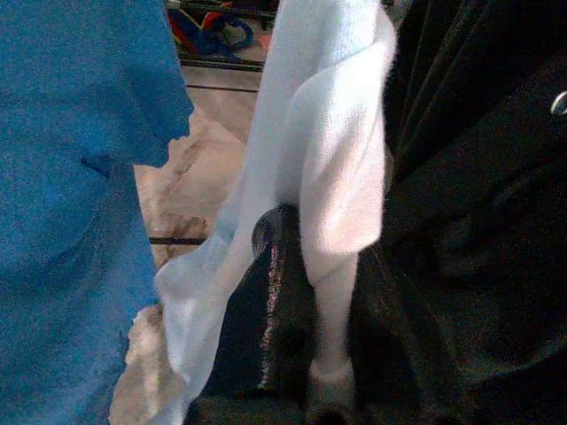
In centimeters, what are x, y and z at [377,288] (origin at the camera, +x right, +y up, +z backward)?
(1.6, -1.4, -6.3)

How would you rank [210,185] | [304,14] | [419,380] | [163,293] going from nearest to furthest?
[419,380] < [304,14] < [163,293] < [210,185]

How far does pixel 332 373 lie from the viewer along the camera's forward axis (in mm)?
64

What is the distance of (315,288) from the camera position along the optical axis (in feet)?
0.209

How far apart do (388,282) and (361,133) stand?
0.087ft

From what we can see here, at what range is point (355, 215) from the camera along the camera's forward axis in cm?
6.3

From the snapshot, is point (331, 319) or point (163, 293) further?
point (163, 293)

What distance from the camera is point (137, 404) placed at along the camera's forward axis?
685mm

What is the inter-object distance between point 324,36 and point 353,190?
31 mm

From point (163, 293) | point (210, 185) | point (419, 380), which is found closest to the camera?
point (419, 380)

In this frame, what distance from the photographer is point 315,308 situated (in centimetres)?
6.3

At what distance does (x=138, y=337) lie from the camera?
2.465 ft

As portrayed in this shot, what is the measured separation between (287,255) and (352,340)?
0.019 meters

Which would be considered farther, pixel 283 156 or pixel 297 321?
pixel 283 156

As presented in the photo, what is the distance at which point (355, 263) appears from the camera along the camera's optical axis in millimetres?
64

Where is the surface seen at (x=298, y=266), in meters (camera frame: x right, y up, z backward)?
(0.003, -0.010, -0.064)

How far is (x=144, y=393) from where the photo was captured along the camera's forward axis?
27.38 inches

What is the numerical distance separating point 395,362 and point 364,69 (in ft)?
0.161

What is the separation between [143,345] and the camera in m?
0.744

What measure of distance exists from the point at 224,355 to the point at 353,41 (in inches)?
2.30

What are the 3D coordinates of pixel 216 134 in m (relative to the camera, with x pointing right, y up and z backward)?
(-0.208, 0.235, -1.131)

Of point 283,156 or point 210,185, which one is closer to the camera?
point 283,156

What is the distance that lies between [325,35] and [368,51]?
11 mm
